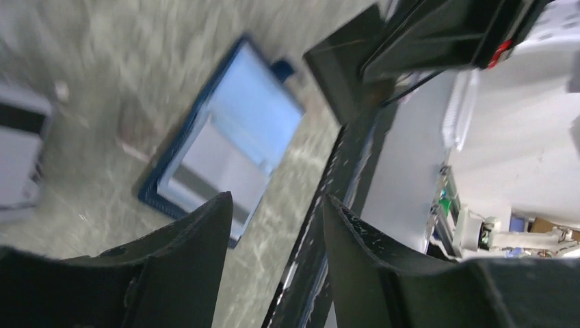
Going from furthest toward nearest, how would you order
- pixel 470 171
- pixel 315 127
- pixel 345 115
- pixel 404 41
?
1. pixel 470 171
2. pixel 315 127
3. pixel 345 115
4. pixel 404 41

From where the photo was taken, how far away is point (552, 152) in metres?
1.33

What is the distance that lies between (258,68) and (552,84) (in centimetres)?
119.4

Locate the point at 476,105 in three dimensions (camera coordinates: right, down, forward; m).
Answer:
(0.787, -0.254, 1.231)

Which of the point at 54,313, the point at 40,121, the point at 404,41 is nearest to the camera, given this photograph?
the point at 54,313

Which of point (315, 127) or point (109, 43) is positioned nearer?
point (109, 43)

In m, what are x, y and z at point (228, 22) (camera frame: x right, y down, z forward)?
(-0.050, -0.117, 0.239)

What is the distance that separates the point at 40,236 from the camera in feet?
0.52

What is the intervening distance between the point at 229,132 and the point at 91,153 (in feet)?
0.32

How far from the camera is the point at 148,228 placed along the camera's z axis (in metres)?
0.20

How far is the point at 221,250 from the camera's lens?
0.413ft

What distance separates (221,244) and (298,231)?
0.730ft

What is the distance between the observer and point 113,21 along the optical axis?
176 millimetres

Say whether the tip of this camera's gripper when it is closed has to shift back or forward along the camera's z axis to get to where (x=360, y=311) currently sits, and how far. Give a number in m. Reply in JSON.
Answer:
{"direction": "back", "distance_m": 0.075}

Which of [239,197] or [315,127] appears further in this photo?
[315,127]

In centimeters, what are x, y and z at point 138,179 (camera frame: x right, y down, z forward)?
(-10.1, 0.9, 19.7)

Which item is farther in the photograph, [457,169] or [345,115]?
[457,169]

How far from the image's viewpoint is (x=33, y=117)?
14.3 centimetres

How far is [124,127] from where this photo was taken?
18.7 centimetres

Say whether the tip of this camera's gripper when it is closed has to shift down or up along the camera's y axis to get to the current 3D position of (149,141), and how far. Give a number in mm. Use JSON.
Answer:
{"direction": "up", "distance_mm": 34}

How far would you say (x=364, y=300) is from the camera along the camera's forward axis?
69 millimetres

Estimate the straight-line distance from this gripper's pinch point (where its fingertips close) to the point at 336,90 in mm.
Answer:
100

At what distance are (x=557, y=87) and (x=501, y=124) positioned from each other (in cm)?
29.3

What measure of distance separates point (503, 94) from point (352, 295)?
1.34 metres

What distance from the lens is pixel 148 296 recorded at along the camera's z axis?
62 millimetres

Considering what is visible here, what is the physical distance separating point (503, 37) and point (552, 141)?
1.48 meters

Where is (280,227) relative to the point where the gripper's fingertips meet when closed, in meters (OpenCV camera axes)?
(-0.003, 0.049, 0.166)
